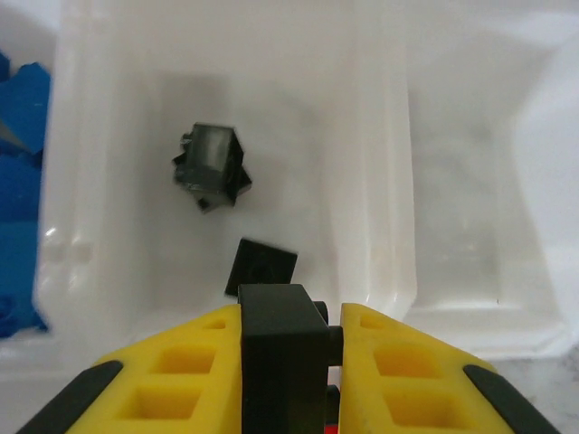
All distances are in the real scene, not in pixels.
Can you measure the spot at pixel (x=43, y=203) to the spot at pixel (x=545, y=73)? No need to be exact. Write numbers in words.
ten inches
I need the depth offset of the spot at pixel (x=545, y=73) relative to the spot at pixel (x=68, y=258), please. No need to be exact. Write numbers in words.
three inches
So how far away from us is the spot at pixel (x=276, y=31) in this picture? No need to be exact. Write numbers in words.
seven inches
Is the spot at pixel (x=267, y=316) nearer to the point the photo was taken from than the spot at pixel (x=289, y=188)? Write 1 for yes and 0 for no.
1
Identify whichever of the spot at pixel (x=43, y=203) and the spot at pixel (x=360, y=105) lies farther from the camera.
the spot at pixel (x=360, y=105)
The spot at pixel (x=267, y=316) is how far from the spot at pixel (x=68, y=258)? No need to be exact. Write numbers in words.
three inches
